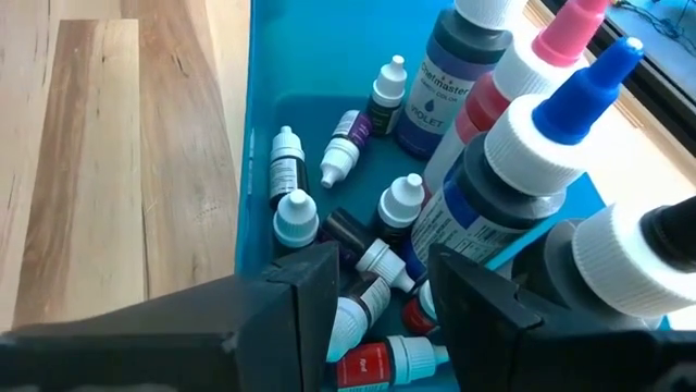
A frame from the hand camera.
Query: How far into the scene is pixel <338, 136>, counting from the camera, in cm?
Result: 18.6 cm
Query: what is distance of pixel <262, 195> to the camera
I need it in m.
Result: 0.159 m
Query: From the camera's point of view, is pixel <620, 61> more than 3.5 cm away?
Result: Yep
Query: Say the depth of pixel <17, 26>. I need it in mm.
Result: 215 mm
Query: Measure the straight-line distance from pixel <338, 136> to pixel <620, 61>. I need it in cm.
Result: 12.9 cm
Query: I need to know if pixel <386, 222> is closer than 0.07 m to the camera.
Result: Nope
